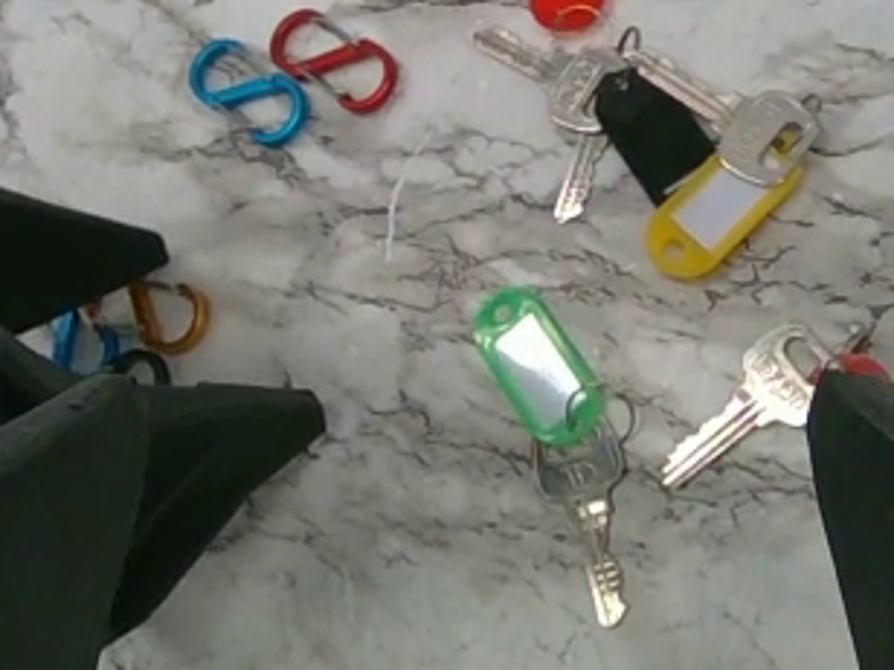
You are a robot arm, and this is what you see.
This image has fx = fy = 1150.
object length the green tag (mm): 49
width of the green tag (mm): 23
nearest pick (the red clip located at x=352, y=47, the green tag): green tag
